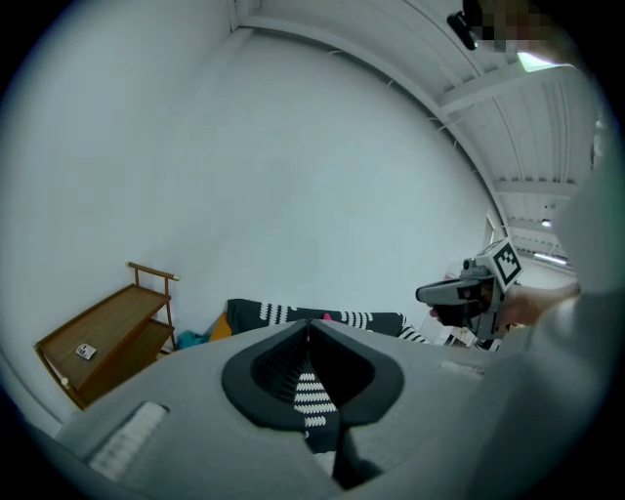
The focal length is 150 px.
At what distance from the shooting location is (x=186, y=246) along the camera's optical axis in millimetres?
771

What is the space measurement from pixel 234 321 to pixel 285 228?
68.6cm

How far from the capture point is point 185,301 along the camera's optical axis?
81.5 centimetres

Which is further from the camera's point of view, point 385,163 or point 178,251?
point 385,163

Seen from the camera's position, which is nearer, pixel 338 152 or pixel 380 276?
pixel 338 152

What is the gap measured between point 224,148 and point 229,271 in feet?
2.56

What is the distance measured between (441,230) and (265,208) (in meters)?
1.85

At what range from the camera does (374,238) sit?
110.9 centimetres

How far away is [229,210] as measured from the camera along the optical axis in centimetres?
81.3

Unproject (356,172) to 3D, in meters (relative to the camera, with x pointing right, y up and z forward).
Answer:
(0.339, 0.555, 0.989)

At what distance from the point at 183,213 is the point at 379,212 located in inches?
54.33

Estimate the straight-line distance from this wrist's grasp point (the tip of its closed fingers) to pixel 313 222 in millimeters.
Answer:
883

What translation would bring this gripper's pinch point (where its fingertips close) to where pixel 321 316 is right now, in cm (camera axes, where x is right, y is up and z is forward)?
(7.4, -46.5, 92.8)

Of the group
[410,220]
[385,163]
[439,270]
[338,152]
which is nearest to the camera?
[338,152]

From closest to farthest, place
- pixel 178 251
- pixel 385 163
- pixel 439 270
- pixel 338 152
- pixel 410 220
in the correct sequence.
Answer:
pixel 178 251
pixel 338 152
pixel 385 163
pixel 410 220
pixel 439 270

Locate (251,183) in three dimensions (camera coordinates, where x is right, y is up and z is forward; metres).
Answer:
(-0.361, 0.394, 0.821)

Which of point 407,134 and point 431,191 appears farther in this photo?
point 431,191

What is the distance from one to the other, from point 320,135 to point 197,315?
1548 mm

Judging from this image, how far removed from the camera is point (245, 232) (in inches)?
33.97

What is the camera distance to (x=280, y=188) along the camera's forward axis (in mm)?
874

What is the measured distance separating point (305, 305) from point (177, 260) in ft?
3.07

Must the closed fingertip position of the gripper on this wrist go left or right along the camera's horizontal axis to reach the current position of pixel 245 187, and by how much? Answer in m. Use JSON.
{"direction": "left", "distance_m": 0.403}

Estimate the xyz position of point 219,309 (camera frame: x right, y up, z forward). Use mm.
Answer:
(-637, -429, 887)

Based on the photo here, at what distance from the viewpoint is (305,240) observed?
3.174 feet

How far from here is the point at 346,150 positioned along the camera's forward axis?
3.088ft

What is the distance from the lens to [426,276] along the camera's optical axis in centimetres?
137.3

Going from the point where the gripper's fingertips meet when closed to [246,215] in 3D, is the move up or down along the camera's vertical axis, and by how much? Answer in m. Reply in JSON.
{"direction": "up", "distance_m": 0.251}
